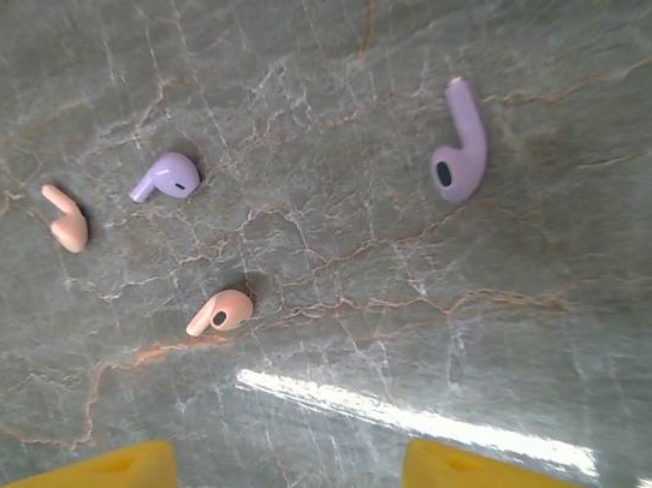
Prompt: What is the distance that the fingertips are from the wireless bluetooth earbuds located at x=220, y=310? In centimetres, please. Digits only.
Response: 7.6

